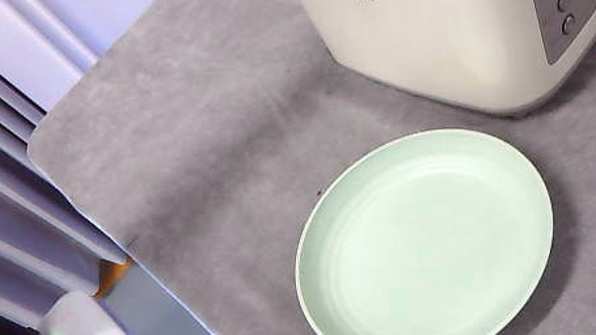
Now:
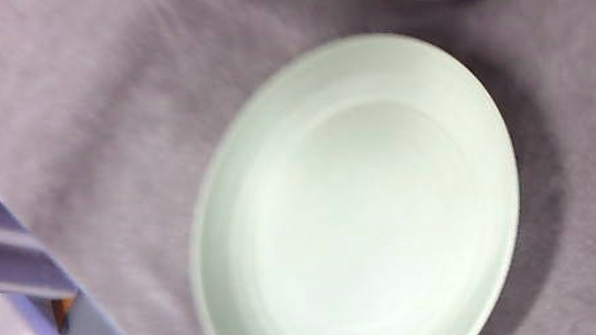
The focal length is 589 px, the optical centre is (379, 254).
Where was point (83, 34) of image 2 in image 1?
[202, 110]
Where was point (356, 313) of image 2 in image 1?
[420, 309]
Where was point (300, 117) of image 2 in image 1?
[389, 178]
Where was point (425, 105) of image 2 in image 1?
[485, 177]
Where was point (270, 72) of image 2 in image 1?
[363, 150]
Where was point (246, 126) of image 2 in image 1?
[349, 178]
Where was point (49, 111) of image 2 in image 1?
[161, 160]
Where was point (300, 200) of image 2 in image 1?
[381, 233]
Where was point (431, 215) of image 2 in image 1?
[484, 245]
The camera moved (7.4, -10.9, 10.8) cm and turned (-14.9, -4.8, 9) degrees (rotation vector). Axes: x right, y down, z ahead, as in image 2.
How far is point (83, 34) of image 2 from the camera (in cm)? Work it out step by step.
In image 1: (202, 110)
Lens distortion: small
Without the rotation = (202, 110) rotated by (14.9, 4.8, -9) degrees = (206, -32)
Parallax in x = 206 - 83 = 123 px
Pixels from centre = 206 - 379 = -173 px
Depth = (focal length * move right - pixels from centre * move ahead) / parallax = (589 * 7.4 - (-173) * 10.8) / 123 = (4358.6 - (-1868.4)) / 123 = 6227 / 123 = 50.6 cm
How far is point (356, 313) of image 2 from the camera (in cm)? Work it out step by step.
In image 1: (420, 309)
Lens distortion: small
Without the rotation = (420, 309) rotated by (14.9, 4.8, -9) degrees = (467, 144)
Parallax in y = 144 - 313 = -169 px
Pixels from centre = 144 - 254 = -110 px
Depth = (focal length * move down - pixels from centre * move ahead) / parallax = (589 * (-10.9) - (-110) * 10.8) / (-169) = (-6420.1 - (-1188)) / (-169) = -5232.1 / (-169) = 31.0 cm
